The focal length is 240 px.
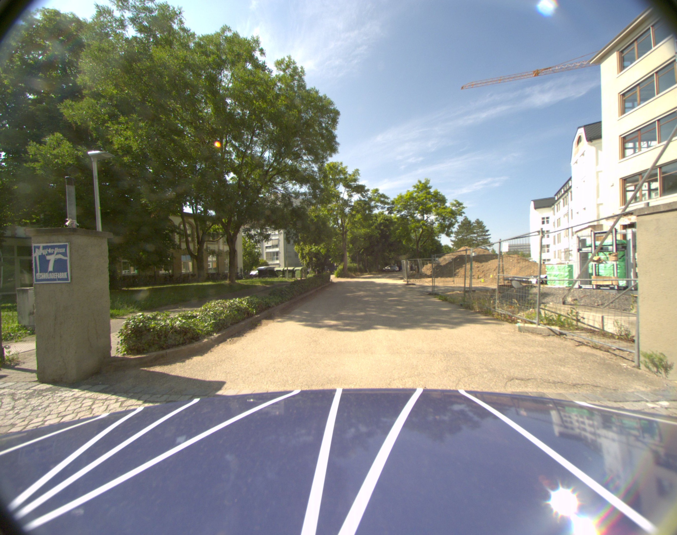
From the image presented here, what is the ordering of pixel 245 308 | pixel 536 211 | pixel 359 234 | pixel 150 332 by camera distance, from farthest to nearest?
pixel 536 211
pixel 359 234
pixel 245 308
pixel 150 332

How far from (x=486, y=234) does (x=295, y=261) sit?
63.1 metres

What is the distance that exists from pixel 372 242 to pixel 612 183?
956 inches

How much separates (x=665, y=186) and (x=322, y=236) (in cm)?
3260

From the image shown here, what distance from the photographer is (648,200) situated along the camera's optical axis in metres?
22.5

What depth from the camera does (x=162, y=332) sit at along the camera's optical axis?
3.86m

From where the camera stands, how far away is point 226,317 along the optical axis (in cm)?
519

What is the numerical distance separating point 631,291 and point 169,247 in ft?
58.5

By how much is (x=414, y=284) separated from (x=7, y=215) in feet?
77.9

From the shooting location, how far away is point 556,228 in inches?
2477

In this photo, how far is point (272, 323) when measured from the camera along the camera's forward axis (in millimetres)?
6489

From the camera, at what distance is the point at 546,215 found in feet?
222

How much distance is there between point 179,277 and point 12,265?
10.4 m

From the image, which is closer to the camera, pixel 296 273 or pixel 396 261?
pixel 296 273

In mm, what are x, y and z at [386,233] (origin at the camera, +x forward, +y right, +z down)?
(39103, 7681, -6092)

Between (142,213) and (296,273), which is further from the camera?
(296,273)

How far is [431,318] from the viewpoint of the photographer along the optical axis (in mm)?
6765

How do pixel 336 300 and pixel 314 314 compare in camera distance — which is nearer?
pixel 314 314

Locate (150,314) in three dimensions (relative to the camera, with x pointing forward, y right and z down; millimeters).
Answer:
(7877, -6259, 1477)

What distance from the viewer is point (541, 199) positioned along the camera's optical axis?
6912 cm

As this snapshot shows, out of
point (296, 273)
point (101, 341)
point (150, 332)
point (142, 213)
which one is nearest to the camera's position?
point (101, 341)

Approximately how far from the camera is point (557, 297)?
26.3 feet

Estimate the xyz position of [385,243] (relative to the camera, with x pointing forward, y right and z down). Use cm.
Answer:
(3988, 759, -443)
